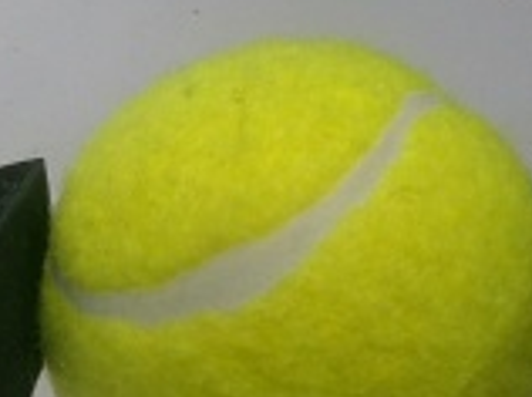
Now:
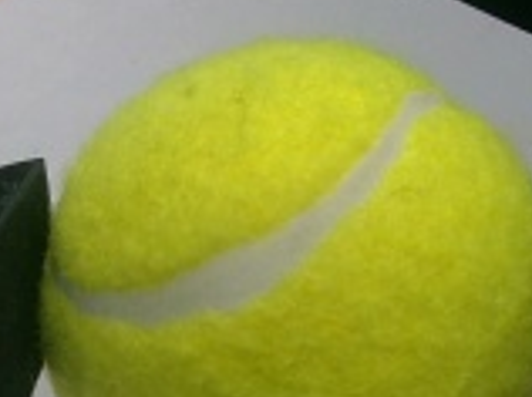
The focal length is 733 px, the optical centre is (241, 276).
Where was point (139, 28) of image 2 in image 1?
out of view
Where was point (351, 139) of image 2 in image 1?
moved
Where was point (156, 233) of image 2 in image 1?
moved
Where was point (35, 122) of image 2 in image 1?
out of view
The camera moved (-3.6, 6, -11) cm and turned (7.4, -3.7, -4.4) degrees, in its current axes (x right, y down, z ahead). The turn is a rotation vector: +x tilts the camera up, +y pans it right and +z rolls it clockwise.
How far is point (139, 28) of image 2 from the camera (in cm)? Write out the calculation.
In image 1: out of view, so can't triangulate
Estimated depth ≈ 39.1 cm
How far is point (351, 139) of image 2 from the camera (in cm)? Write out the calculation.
In image 1: it moved, so can't triangulate
Estimated depth ≈ 6.8 cm
